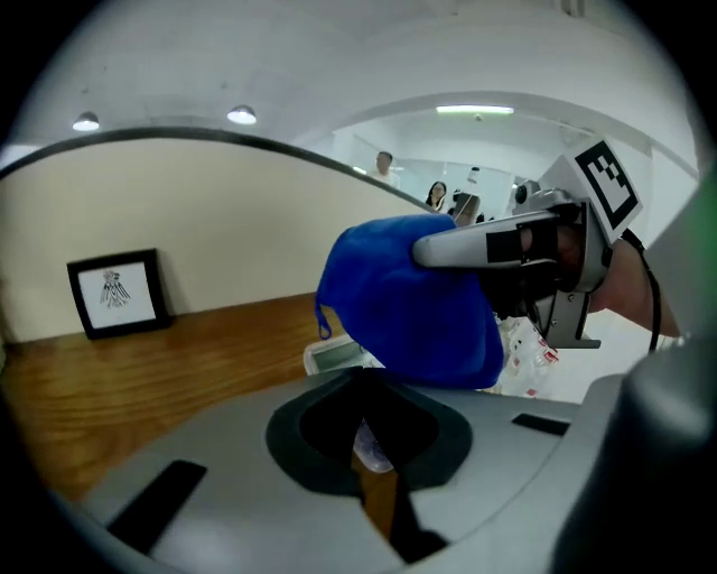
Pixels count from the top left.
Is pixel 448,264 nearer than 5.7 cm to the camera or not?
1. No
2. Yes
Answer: 1.
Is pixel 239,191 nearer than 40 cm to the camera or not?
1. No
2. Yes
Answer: 2.
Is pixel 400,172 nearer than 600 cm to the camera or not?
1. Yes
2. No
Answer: 1.
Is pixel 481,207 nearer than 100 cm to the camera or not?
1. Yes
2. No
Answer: 2.
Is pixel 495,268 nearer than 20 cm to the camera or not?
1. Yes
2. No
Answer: 1.
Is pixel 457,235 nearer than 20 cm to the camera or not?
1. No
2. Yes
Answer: 2.
